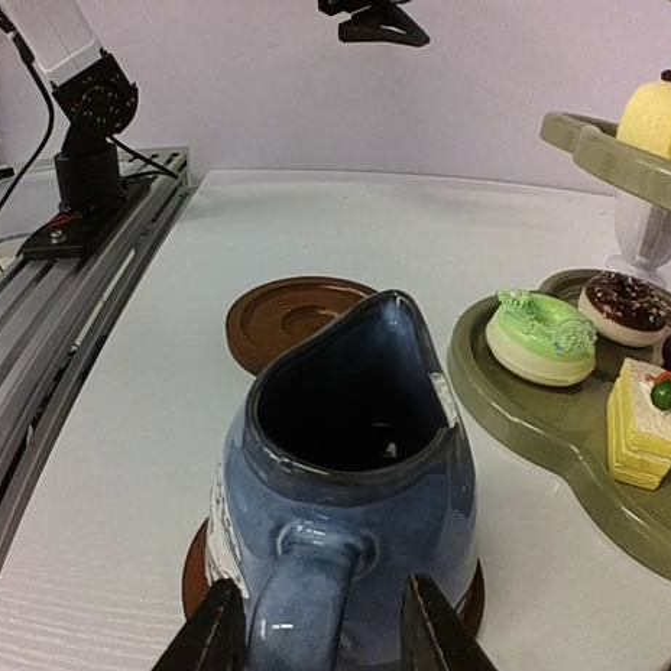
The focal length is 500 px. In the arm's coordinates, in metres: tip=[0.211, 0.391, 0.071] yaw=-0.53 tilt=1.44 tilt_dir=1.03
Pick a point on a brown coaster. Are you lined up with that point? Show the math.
Brown coaster: at (276, 314)
Spot straight below the gripper: (323, 601)
Offset right in the picture ≈ -0.024 m
Offset up in the picture ≈ 0.223 m
Picture right, in the arm's axes = (cos(yaw), sin(yaw)) = (cos(-0.53), sin(-0.53)) = (0.863, -0.506)
Picture up, in the arm's axes = (-sin(yaw), cos(yaw)) = (0.506, 0.863)
Move = offset right · picture right + offset up · picture up = -0.024 · (0.863, -0.506) + 0.223 · (0.506, 0.863) = (0.092, 0.205) m
Goal = tip + move = (0.211, 0.391) + (0.092, 0.205) = (0.303, 0.596) m
Length of the move = √(0.092² + 0.205²) = 0.225 m
Lined up (within 0.02 m)? 0.225 ≥ 0.02, so no
